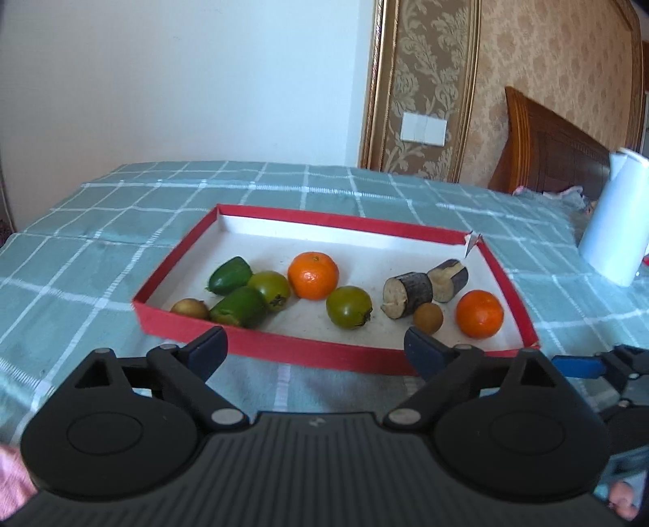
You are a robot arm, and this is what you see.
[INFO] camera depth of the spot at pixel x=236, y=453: 4.5 centimetres
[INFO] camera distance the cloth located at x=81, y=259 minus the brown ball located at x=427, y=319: 5.1 centimetres
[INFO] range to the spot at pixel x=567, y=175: 109.2 centimetres
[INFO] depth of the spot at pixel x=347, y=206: 46.8 centimetres
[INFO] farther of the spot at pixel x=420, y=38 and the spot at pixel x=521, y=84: the spot at pixel x=521, y=84
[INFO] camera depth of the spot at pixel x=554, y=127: 98.5 centimetres
